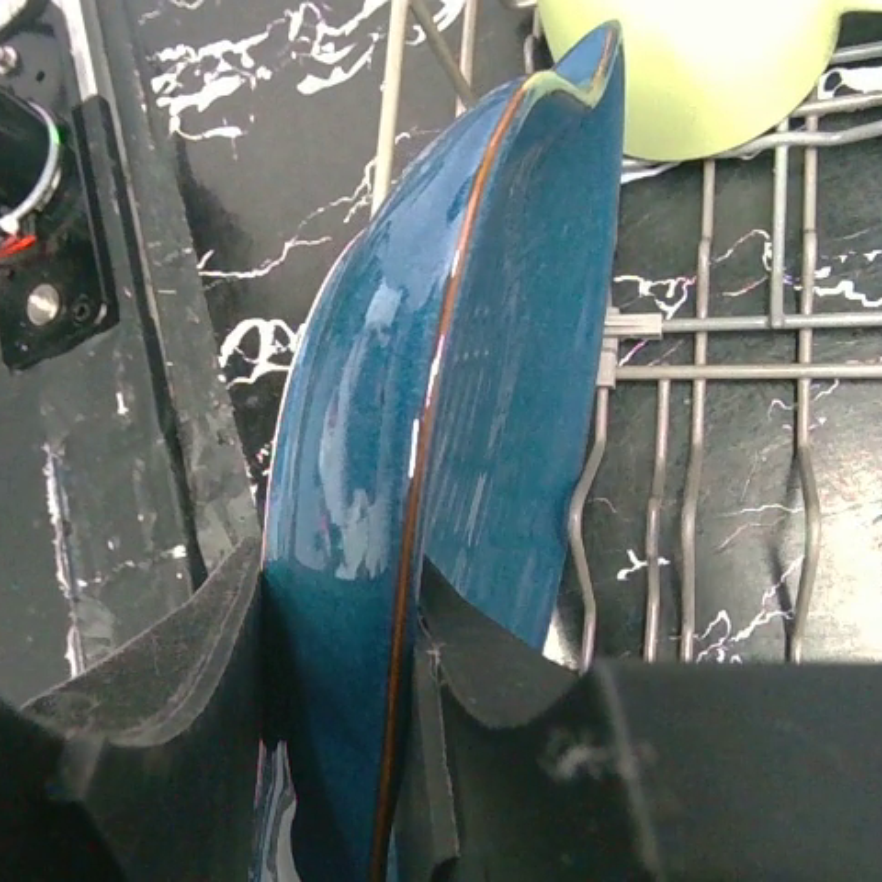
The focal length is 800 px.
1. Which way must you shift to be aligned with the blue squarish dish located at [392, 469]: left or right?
Right
